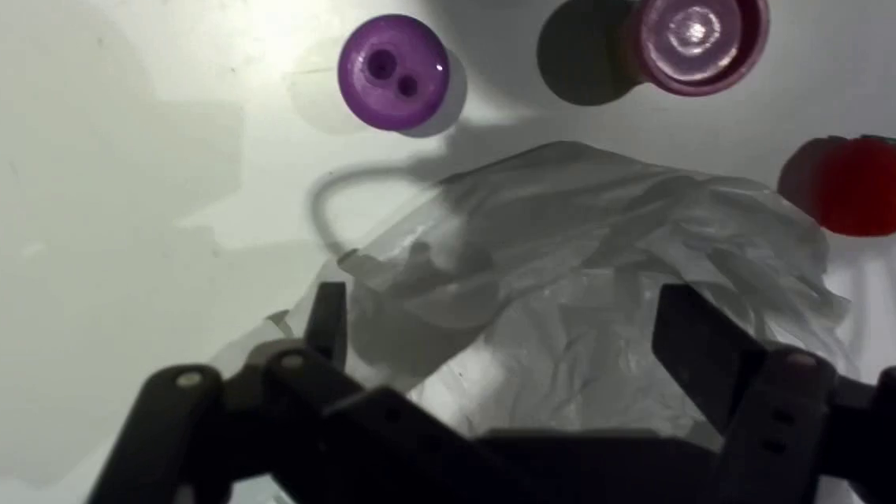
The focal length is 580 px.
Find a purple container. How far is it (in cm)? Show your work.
Location: (393, 57)
Endpoints: (393, 14), (393, 130)
Size in the image = 130 - 14 = 116 px
Physical size ≈ 4.4 cm
Distance from the camera = focal length × physical size / size in the image = 580 × 4.4 / 116 = 22.0 cm
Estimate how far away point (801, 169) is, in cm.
28.9
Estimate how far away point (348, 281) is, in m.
0.237
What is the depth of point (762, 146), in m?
0.288
